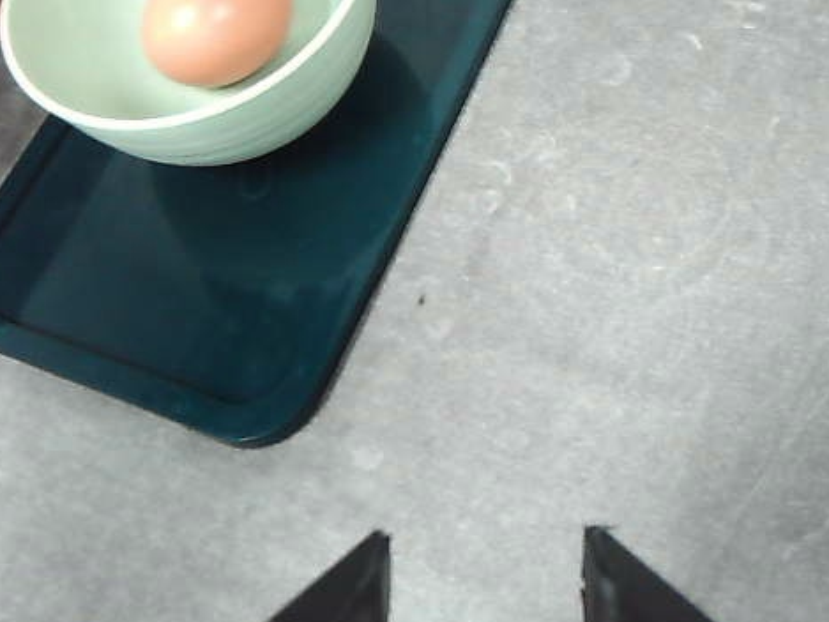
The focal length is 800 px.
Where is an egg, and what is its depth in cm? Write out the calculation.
Pixel: (218, 18)
Endpoints: (144, 20), (289, 20)
Size in pixels = 289 − 144 = 145 px
Real size ≈ 5.4 cm
Distance from the camera = focal length × real size / size in pixels = 800 × 5.4 / 145 = 29.8 cm
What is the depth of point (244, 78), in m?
0.320
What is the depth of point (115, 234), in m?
0.309
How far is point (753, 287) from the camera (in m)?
0.268
